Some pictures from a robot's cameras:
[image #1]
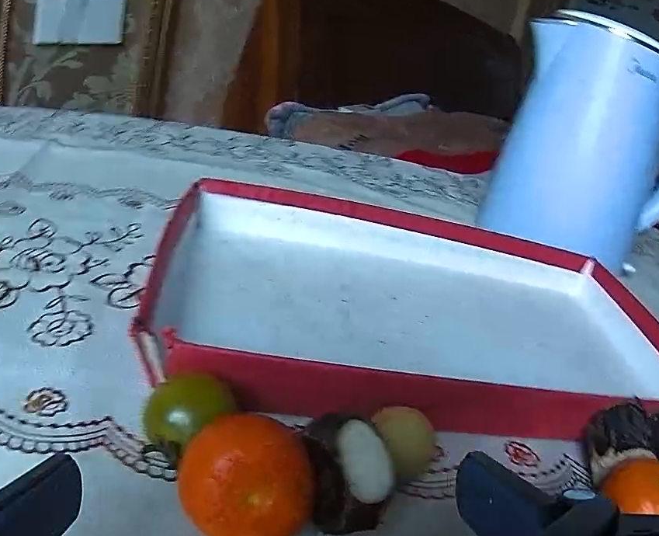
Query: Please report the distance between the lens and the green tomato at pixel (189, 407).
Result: The distance from the camera to the green tomato at pixel (189, 407) comes out to 19.2 cm.
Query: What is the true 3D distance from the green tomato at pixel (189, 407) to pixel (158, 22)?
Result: The direct distance between the green tomato at pixel (189, 407) and pixel (158, 22) works out to 103.3 cm.
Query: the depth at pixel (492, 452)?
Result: Pixel (492, 452) appears at a camera distance of 25.3 cm.
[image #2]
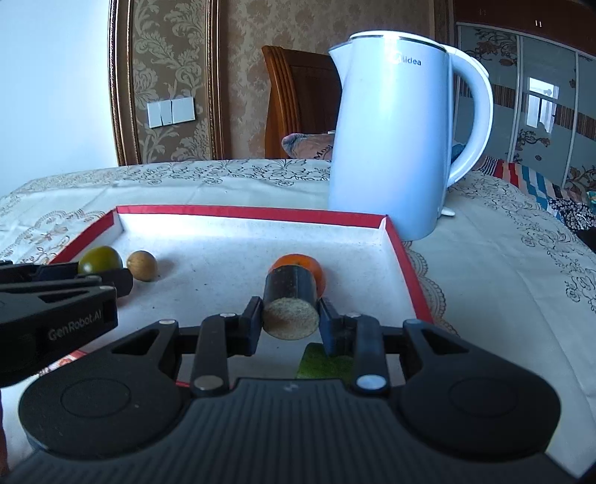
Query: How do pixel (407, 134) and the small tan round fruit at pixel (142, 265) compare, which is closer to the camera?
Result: Comparing how far pixel (407, 134) and the small tan round fruit at pixel (142, 265) are from the camera, the nearer is the small tan round fruit at pixel (142, 265).
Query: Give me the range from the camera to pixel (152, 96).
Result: Measured from the camera, pixel (152, 96) is 78.9 cm away.
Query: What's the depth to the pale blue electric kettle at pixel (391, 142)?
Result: The depth of the pale blue electric kettle at pixel (391, 142) is 27.1 cm.
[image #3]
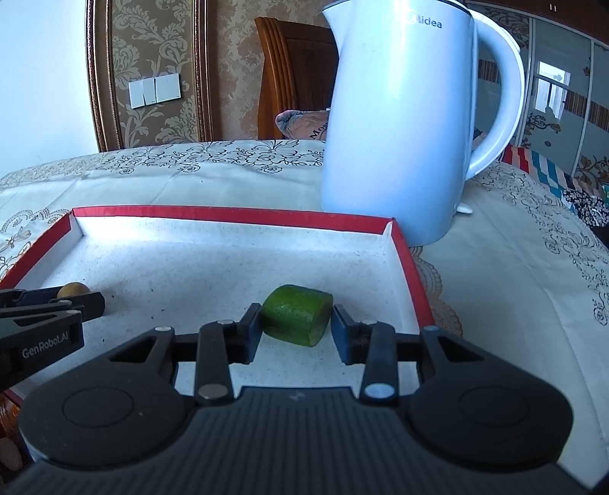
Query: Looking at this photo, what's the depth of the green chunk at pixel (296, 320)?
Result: The camera sees the green chunk at pixel (296, 320) at a depth of 12.6 cm.
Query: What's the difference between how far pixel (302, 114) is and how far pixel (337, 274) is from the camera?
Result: Pixel (302, 114) is farther from the camera than pixel (337, 274) by 80.2 cm.
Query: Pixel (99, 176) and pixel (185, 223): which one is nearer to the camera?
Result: For pixel (99, 176) versus pixel (185, 223), closer to the camera is pixel (185, 223).
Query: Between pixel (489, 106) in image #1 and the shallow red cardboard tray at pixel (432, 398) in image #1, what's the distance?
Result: Taking depth into account, pixel (489, 106) in image #1 and the shallow red cardboard tray at pixel (432, 398) in image #1 are 229.4 cm apart.
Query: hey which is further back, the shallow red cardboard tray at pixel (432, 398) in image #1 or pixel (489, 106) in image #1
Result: Of the shallow red cardboard tray at pixel (432, 398) in image #1 and pixel (489, 106) in image #1, the more distant from the viewpoint is pixel (489, 106) in image #1.
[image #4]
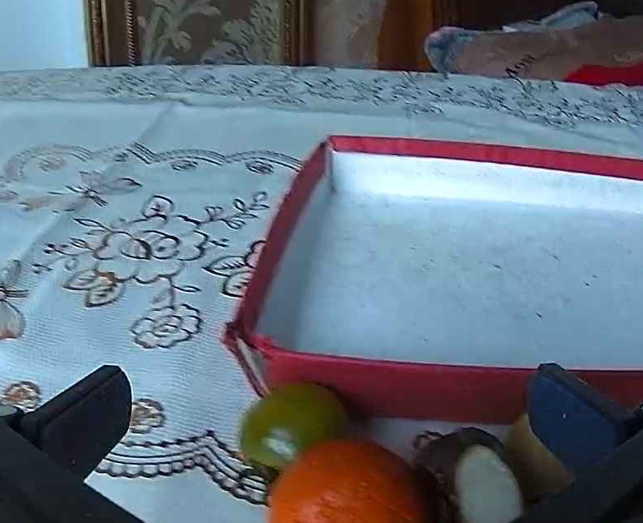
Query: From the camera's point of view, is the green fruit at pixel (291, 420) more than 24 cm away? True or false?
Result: False
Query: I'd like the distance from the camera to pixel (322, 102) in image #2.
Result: The depth of pixel (322, 102) in image #2 is 120.8 cm.
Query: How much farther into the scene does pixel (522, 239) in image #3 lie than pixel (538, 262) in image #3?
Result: Pixel (522, 239) in image #3 is more remote from the camera than pixel (538, 262) in image #3 by 3.5 cm.
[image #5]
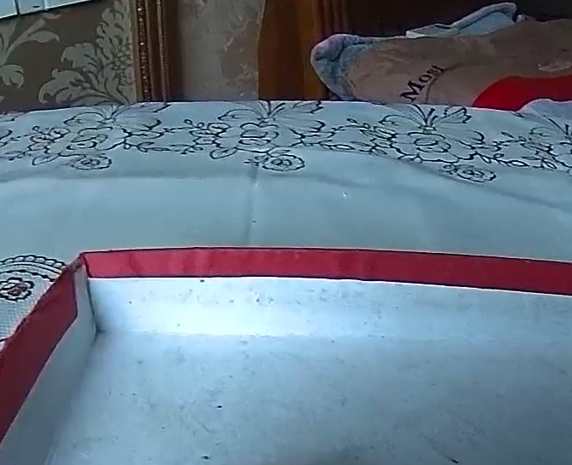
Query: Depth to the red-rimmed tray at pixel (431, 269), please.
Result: The distance from the camera to the red-rimmed tray at pixel (431, 269) is 23.1 cm.
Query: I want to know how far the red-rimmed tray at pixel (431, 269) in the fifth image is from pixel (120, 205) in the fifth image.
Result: The real-world distance between the red-rimmed tray at pixel (431, 269) in the fifth image and pixel (120, 205) in the fifth image is approximately 18.4 cm.
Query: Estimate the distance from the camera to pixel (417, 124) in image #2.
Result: The distance from the camera to pixel (417, 124) in image #2 comes out to 25.6 cm.
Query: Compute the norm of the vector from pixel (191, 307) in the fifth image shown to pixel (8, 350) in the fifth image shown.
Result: The distance separating pixel (191, 307) in the fifth image shown and pixel (8, 350) in the fifth image shown is roughly 7.3 cm.
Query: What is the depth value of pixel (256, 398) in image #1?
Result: Looking through the camera, pixel (256, 398) in image #1 is about 22.9 cm away.
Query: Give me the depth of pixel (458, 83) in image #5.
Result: Along the camera's viewing axis, pixel (458, 83) in image #5 is 97.3 cm out.
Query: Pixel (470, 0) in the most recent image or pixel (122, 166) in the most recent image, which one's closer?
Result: Of pixel (122, 166) in the most recent image and pixel (470, 0) in the most recent image, the one in front from the camera's view is pixel (122, 166) in the most recent image.
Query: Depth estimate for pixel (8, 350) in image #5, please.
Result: From the lens, pixel (8, 350) in image #5 is about 17.8 cm away.
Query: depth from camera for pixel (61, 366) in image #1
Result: The depth of pixel (61, 366) in image #1 is 23.0 cm.
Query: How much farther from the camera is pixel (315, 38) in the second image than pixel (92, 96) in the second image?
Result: Seen from the camera, pixel (315, 38) in the second image lies further off than pixel (92, 96) in the second image by about 49.3 cm.
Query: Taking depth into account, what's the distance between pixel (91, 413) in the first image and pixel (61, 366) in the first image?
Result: Measured in 3D, the distance from pixel (91, 413) in the first image to pixel (61, 366) in the first image is 3.3 cm.
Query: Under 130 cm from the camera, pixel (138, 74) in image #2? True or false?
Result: True
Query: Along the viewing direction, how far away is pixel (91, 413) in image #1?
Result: The distance from the camera to pixel (91, 413) in image #1 is 21.0 cm.
